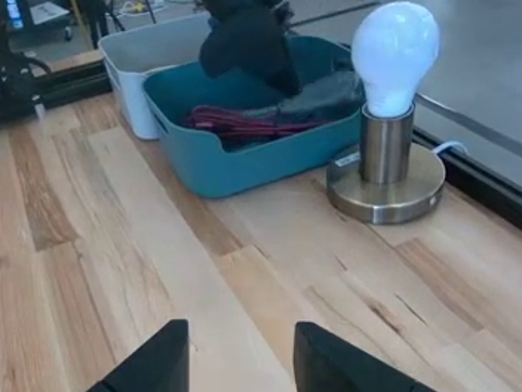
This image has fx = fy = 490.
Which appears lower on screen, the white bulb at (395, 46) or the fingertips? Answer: The fingertips are lower in the picture.
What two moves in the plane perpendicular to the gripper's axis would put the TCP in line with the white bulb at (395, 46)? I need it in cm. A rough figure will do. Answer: It's 12 cm to the right and 7 cm up.
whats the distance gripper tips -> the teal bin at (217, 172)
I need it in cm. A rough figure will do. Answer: The teal bin at (217, 172) is 32 cm away.
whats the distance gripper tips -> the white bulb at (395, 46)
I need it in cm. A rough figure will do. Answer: The white bulb at (395, 46) is 30 cm away.
